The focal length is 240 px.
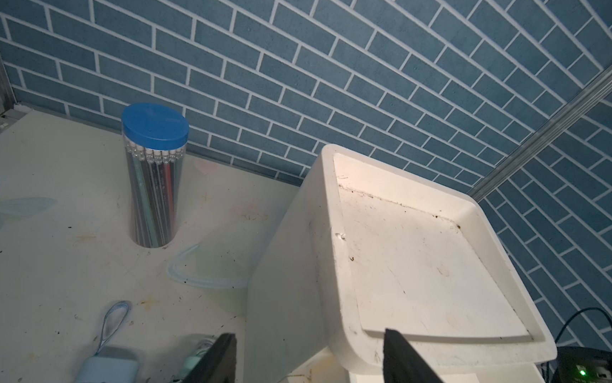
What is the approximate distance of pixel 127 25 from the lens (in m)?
0.42

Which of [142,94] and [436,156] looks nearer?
[142,94]

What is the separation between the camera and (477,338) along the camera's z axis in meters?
0.21

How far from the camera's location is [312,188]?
24.3cm

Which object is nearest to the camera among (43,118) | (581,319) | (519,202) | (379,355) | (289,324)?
(379,355)

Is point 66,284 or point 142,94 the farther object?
point 142,94

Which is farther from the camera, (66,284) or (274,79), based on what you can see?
(274,79)

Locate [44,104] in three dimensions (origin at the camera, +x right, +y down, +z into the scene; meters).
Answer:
(-0.522, -0.164, 0.489)

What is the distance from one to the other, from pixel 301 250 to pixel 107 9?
49.6cm

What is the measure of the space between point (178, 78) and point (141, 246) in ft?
1.01

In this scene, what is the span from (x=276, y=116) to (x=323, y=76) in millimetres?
132

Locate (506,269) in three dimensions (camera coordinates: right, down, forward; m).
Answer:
(0.241, 0.088, 0.281)

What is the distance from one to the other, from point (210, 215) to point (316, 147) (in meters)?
0.29

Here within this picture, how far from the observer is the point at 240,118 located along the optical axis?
1.793 ft

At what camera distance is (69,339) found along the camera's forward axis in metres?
0.28

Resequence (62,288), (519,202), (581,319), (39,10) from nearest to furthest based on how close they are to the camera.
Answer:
(62,288) < (39,10) < (581,319) < (519,202)

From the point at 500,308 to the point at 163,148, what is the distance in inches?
16.29

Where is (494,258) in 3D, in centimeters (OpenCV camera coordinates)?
(23.6, 7.9, 29.3)

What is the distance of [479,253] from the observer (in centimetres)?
30.6

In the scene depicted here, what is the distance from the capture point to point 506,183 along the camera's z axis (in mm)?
698

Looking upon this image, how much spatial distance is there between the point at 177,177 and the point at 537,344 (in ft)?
1.45

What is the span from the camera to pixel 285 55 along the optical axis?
0.47 m

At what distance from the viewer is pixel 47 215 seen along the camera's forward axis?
35.1 centimetres
